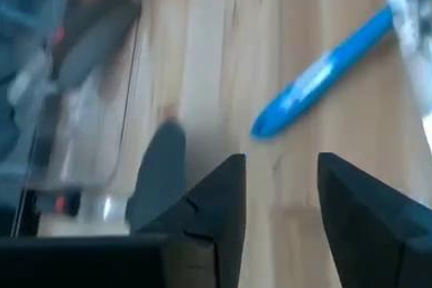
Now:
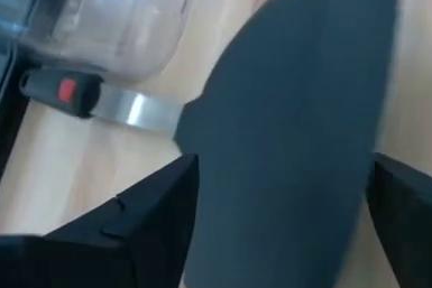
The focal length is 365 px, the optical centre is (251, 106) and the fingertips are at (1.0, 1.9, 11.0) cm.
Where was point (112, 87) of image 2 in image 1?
[86, 198]
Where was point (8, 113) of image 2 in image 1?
[26, 226]
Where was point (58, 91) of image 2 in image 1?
[55, 204]
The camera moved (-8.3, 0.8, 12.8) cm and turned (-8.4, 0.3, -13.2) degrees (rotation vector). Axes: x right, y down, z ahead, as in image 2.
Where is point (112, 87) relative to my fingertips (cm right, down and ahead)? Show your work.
In image 1: (86, 198)
Lens distortion: small, but the shift is too small to rely on once the turn is undone
Depth: about 20.6 cm
Right of the camera = (x - centre x) * depth / focal length = (112 - 251) * 20.6 / 365 = -7.8 cm
Down from the camera = (y - centre y) * depth / focal length = (87 - 106) * 20.6 / 365 = -1.1 cm
Offset = (right, down, depth) - fingertips = (-7.8, -1.1, 20.6) - (1.0, 1.9, 11.0) = (-8.8, -3.0, 9.6) cm
Between the fingers? no
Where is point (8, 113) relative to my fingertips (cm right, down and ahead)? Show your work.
In image 1: (26, 226)
Lens distortion: small
Corrected for the turn = (26, 226) rotated by (8.4, -0.3, 13.2) degrees = (14, 117)
Disparity in x = 14 - 8 = 6 px, too small to triangulate
Depth: about 28.2 cm
Right of the camera: about -19.0 cm
Down from the camera: about 0.6 cm
Offset = (right, down, depth) - fingertips = (-19.0, 0.6, 28.2) - (1.0, 1.9, 11.0) = (-20.0, -1.3, 17.2) cm
Between the fingers? no
